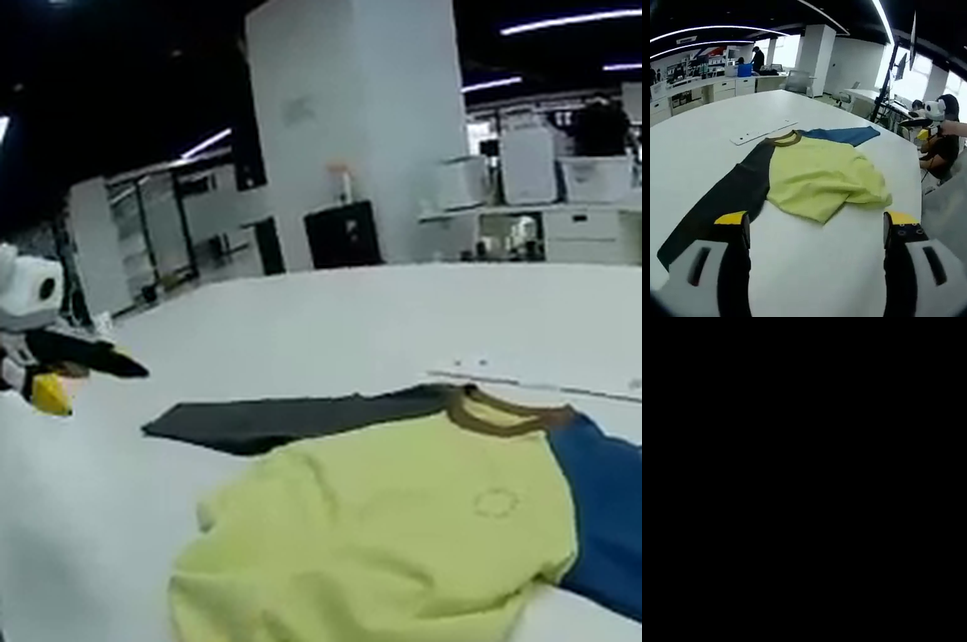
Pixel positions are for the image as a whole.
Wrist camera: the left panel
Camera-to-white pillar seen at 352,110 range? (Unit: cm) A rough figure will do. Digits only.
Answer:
297
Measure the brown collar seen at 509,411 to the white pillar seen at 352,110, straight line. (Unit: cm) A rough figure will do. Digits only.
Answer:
282
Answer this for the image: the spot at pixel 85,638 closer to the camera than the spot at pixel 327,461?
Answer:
Yes
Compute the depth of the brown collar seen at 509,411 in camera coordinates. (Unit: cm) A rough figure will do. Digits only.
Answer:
49
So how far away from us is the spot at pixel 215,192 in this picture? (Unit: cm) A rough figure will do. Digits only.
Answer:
681
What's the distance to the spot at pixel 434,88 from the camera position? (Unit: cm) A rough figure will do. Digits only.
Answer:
324
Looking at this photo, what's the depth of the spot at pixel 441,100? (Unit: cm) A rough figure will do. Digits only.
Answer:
328
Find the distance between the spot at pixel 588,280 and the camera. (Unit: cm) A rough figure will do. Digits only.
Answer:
89
